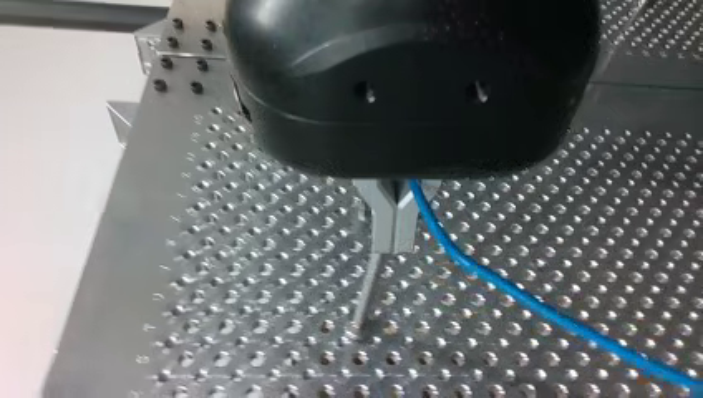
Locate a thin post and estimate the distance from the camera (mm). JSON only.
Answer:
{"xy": [368, 292], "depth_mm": 271}

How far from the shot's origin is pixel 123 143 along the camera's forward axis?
0.42m

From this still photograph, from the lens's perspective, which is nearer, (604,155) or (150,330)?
(150,330)

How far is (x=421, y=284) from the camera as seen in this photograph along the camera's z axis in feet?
1.10

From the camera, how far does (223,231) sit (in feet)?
1.14

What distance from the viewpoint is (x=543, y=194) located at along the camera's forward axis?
39.7cm

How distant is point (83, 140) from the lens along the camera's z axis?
420 mm

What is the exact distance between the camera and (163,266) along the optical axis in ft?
1.06

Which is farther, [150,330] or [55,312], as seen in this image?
[55,312]

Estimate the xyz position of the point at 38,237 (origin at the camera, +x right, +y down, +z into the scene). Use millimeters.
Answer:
(-223, 16, 354)

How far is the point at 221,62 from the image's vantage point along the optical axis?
0.45 m

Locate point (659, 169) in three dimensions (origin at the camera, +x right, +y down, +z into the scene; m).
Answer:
(0.256, -0.038, 0.430)

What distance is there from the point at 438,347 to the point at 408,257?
0.07 metres

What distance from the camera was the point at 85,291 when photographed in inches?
12.10

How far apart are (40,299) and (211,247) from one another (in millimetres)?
112

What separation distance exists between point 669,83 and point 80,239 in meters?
0.55

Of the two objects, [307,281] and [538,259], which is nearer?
[307,281]

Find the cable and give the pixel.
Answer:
(501, 284)

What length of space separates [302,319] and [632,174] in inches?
11.90
